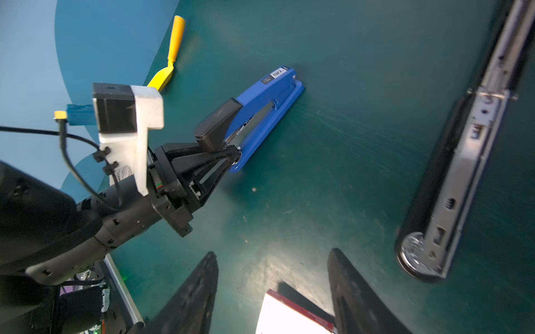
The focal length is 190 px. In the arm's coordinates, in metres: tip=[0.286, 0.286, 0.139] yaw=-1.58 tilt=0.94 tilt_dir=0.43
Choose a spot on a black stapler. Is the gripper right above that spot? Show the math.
Black stapler: at (463, 161)
Going straight down, the gripper lands at: (327, 242)
Gap right in the image ~ 0.113 m
Gap up in the image ~ 0.056 m
Image right, in the arm's axes = (cos(yaw), sin(yaw)) = (cos(-1.58), sin(-1.58)) = (-0.009, -1.000)
Image up, in the arm's axes = (-sin(yaw), cos(yaw)) = (1.000, -0.009)
Move = gap right * image right + gap up * image up = 0.113 * (-0.009, -1.000) + 0.056 * (1.000, -0.009) = (0.055, -0.114) m
Goal = tip + move = (0.286, 0.286) + (0.055, -0.114) = (0.341, 0.172) m
Length of the move = sqrt(0.055**2 + (-0.114)**2) = 0.127 m
Lined up (within 0.02 m)? 0.127 >= 0.02, so no
